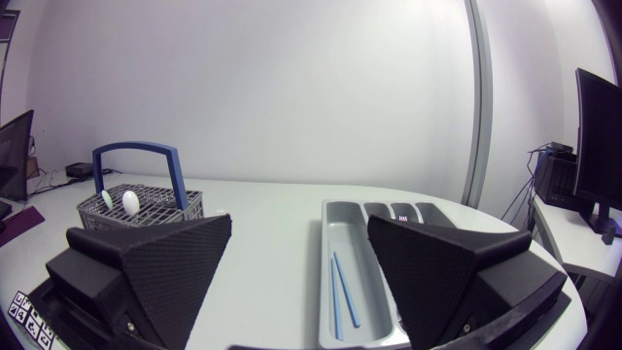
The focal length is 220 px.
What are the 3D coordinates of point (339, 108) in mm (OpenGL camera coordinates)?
(133, 197, -759)

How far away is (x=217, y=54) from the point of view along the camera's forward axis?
0.71 metres

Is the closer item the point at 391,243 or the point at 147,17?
the point at 391,243

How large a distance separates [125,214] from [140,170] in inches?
30.00

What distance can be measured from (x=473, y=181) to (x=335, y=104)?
1.822ft

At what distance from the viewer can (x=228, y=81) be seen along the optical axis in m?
0.74

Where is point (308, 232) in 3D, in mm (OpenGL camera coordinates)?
(14, -151, -467)

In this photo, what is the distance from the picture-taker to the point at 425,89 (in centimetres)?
73.0

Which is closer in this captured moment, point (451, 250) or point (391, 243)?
point (451, 250)

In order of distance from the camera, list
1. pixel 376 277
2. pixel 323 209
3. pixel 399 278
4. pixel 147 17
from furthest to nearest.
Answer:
pixel 147 17, pixel 323 209, pixel 376 277, pixel 399 278

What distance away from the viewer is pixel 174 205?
0.29m

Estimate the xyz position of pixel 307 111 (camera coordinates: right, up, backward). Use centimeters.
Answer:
(1.9, 18.5, -76.4)

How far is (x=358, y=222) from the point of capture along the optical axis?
1.529 feet

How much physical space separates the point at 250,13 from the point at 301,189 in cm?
68.4

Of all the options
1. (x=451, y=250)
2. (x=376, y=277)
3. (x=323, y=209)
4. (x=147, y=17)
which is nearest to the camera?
(x=451, y=250)

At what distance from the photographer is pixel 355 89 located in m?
0.74

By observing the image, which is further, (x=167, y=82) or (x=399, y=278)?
(x=167, y=82)

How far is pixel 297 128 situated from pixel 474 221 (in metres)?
0.65

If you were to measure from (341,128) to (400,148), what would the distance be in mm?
247

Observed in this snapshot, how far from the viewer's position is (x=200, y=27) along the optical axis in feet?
2.25

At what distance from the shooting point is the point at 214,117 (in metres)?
0.77

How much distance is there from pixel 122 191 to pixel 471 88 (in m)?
1.22

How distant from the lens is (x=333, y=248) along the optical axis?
405mm
